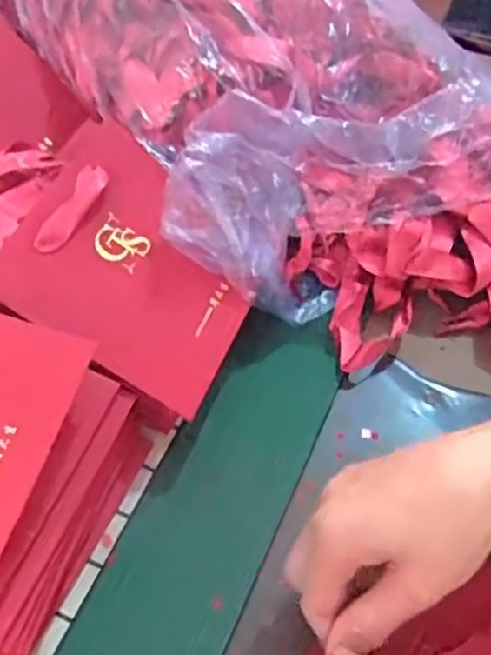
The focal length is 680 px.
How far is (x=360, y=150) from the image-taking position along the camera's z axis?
42.8cm

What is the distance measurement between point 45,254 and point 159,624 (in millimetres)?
213

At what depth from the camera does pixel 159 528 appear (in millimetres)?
403

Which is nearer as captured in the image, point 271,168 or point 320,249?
point 271,168

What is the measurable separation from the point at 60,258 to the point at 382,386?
0.737 ft

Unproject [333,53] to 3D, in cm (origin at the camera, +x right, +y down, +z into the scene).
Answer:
(5.8, -18.2, 43.9)

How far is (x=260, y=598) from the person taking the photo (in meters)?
0.39

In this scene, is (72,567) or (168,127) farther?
(168,127)

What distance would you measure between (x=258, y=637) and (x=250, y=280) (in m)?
0.20

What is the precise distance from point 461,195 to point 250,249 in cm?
14.9

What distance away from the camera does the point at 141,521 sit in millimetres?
407

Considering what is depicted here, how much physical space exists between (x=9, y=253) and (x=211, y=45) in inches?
6.99

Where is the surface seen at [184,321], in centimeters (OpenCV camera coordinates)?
(-3.6, -0.4, 40.9)

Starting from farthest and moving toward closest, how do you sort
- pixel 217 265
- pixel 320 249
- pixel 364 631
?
pixel 320 249 > pixel 217 265 > pixel 364 631

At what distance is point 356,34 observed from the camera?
43.9cm

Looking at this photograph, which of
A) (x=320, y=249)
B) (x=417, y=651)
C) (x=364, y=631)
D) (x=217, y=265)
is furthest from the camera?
(x=320, y=249)

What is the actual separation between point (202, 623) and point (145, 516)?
0.07 meters

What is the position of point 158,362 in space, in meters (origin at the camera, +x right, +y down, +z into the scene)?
(-0.049, 0.019, 0.391)

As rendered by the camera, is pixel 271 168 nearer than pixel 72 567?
No

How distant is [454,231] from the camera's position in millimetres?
463

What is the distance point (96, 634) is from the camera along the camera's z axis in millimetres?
383

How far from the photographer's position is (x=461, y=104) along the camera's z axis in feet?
1.39

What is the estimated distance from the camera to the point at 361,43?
0.44m
